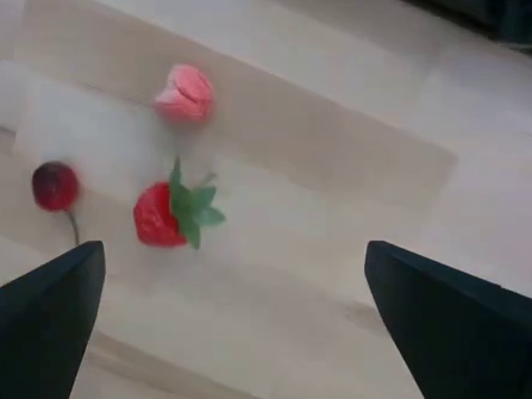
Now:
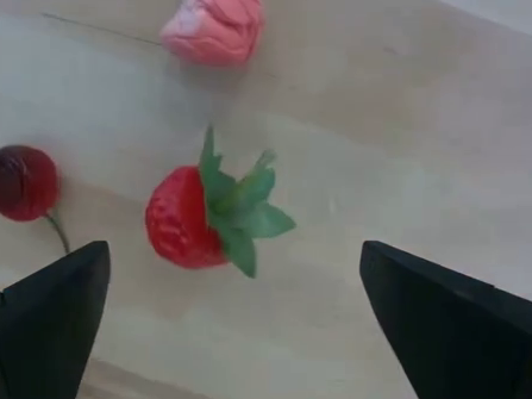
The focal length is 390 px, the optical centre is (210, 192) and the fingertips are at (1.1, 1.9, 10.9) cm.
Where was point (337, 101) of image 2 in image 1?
[258, 148]
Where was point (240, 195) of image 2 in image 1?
[192, 199]
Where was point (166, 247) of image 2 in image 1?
[146, 229]
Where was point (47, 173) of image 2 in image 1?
[72, 180]
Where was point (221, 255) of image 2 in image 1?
[182, 236]
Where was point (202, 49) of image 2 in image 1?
[176, 112]
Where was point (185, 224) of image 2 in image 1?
[158, 214]
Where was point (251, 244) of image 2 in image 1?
[198, 229]
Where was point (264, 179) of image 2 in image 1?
[208, 190]
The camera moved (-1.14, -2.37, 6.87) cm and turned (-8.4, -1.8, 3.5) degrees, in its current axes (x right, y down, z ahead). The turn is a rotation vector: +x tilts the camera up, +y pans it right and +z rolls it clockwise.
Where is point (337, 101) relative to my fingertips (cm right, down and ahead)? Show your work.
In image 1: (258, 148)
Lens distortion: small
Corrected for the turn = (258, 148) rotated by (8.4, 1.8, -3.5) degrees = (267, 85)
Disparity in x = 267 - 337 = -70 px
Pixels from centre = 267 - 210 = 57 px
Depth = (focal length · move right - pixels from centre · move ahead) / disparity = (390 · (-1.14) - 57 · 6.87) / (-70) = (-444.6 - 391.59) / (-70) = -836.19 / (-70) = 11.9 cm
Right of the camera = (x - centre x) · depth / focal length = (337 - 210) · 11.9 / 390 = 3.9 cm
Down from the camera = (y - centre y) · depth / focal length = (101 - 192) · 11.9 / 390 = -2.8 cm
Offset = (right, down, depth) - fingertips = (3.9, -2.8, 11.9) - (1.1, 1.9, 10.9) = (2.8, -4.7, 1.0) cm
Between the fingers? no
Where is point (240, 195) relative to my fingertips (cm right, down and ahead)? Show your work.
In image 1: (192, 199)
Lens distortion: small
Corrected for the turn = (192, 199) rotated by (8.4, 1.8, -3.5) degrees = (203, 142)
Disparity in y = 142 - 195 = -53 px
Pixels from centre = 142 - 192 = -50 px
Depth = (focal length · move down - pixels from centre · move ahead) / disparity = (390 · (-2.37) - (-50) · 6.87) / (-53) = (-924.3 - (-343.5)) / (-53) = -580.8 / (-53) = 11.0 cm
Right of the camera = (x - centre x) · depth / focal length = (240 - 210) · 11.0 / 390 = 0.8 cm
Down from the camera = (y - centre y) · depth / focal length = (195 - 192) · 11.0 / 390 = 0.1 cm
Offset = (right, down, depth) - fingertips = (0.8, 0.1, 11.0) - (1.1, 1.9, 10.9) = (-0.3, -1.8, 0.1) cm
Between the fingers? maybe
